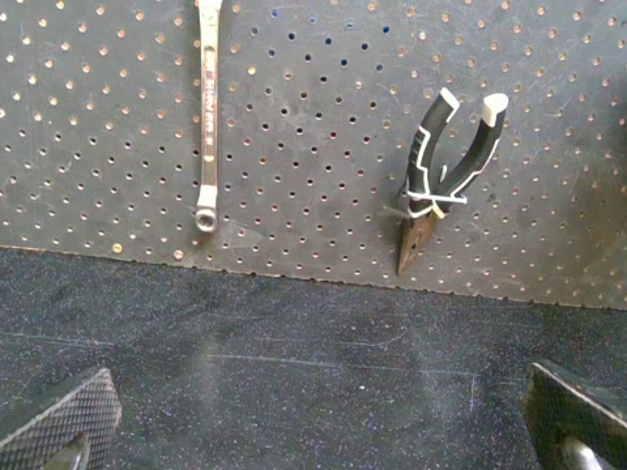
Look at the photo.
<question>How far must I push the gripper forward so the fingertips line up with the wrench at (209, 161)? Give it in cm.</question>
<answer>24.4 cm in the pointing direction.</answer>
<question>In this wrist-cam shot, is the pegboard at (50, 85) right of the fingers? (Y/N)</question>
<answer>N</answer>
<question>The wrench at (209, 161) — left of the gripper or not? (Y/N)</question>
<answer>Y</answer>
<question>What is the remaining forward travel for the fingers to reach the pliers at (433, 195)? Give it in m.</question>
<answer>I'd say 0.227 m.</answer>
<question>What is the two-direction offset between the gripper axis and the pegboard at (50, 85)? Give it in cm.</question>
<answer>To line the gripper up with the pegboard at (50, 85) in its own frame, it should move 20.4 cm to the left and 3.6 cm up.</answer>
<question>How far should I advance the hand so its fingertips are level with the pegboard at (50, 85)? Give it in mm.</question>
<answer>About 238 mm, forward only.</answer>
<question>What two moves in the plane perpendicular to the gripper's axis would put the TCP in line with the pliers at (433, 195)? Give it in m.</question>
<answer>The alignment correction needed for the pliers at (433, 195) in the gripper's own frame is 0.076 m to the right and 0.038 m down.</answer>
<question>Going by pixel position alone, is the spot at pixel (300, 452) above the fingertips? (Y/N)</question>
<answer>N.</answer>
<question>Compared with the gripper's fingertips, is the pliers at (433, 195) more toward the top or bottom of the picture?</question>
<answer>The pliers at (433, 195) is closer to the top edge than the gripper's fingertips.</answer>
